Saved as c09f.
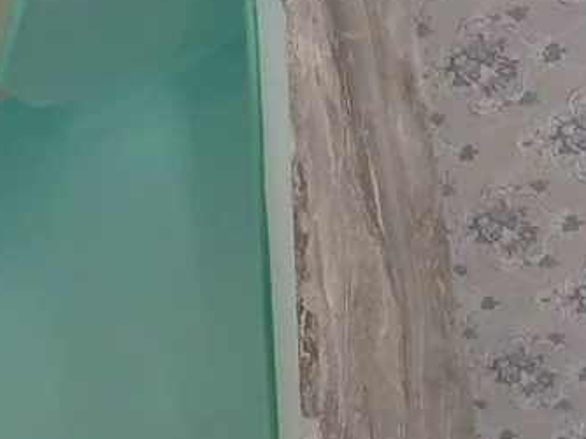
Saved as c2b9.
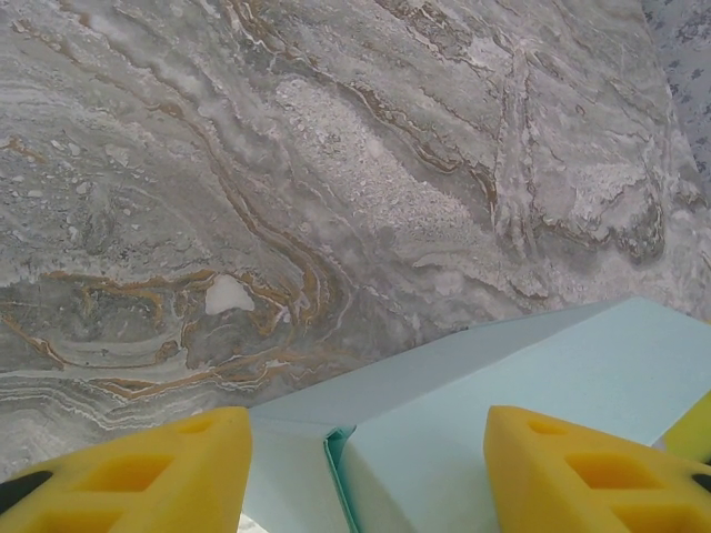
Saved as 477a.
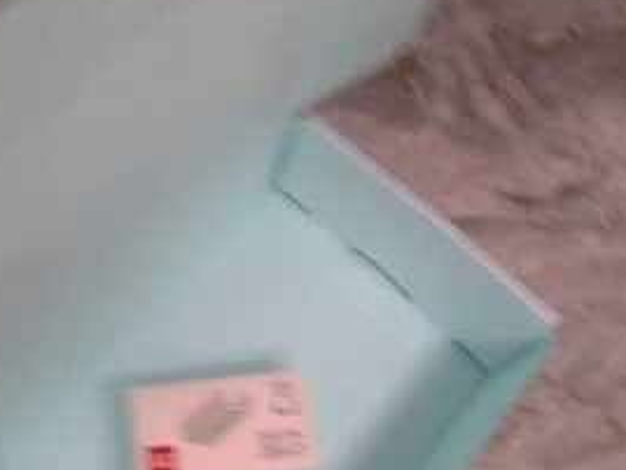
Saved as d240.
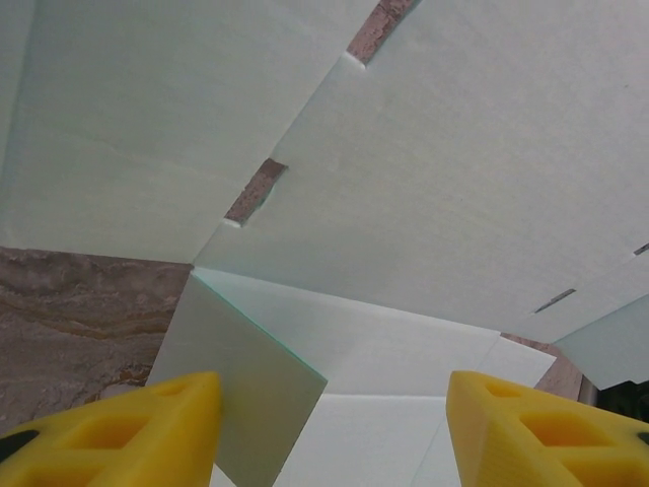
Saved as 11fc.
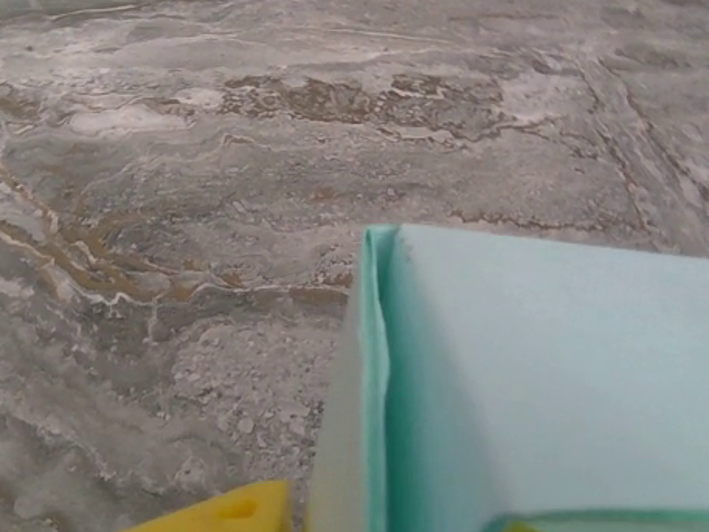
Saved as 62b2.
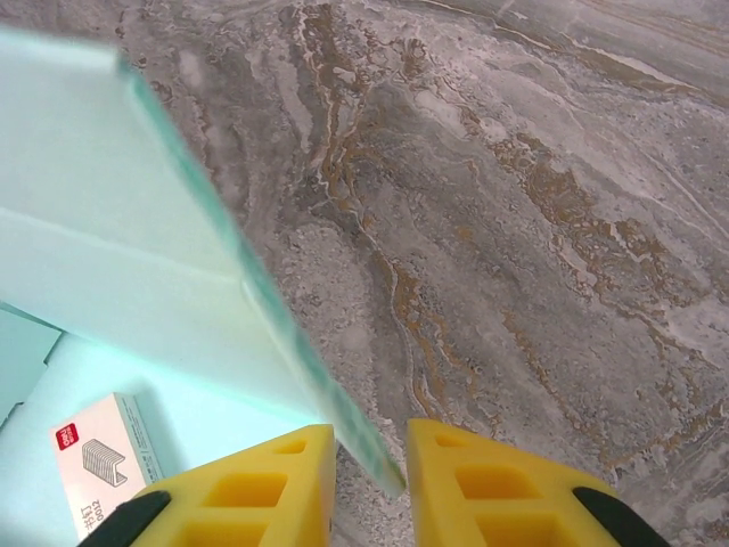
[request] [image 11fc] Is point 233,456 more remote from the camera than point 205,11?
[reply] no
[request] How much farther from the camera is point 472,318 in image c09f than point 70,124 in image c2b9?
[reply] 35.5 cm
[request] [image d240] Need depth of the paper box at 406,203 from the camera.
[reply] 10.6 cm
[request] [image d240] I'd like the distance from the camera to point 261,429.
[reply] 8.7 cm
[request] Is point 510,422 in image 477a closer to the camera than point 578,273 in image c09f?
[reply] yes
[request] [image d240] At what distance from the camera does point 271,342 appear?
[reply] 8.7 cm
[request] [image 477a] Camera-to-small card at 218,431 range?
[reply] 27.0 cm
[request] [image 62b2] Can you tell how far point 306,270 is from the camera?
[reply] 22.0 cm
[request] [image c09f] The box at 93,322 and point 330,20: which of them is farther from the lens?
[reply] point 330,20
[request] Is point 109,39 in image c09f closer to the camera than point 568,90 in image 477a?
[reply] yes
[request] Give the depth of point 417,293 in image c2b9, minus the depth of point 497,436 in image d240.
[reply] 18.5 cm
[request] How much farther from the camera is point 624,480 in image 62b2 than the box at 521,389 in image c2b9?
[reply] 5.0 cm
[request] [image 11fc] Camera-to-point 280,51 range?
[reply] 25.9 cm
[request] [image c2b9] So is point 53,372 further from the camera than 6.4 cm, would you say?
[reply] yes
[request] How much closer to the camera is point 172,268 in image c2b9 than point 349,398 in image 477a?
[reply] 11.5 cm
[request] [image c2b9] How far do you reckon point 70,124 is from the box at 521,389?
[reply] 19.8 cm
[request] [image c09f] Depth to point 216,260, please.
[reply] 12.5 cm
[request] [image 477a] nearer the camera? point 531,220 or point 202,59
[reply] point 202,59
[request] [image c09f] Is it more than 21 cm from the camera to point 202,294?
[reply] no
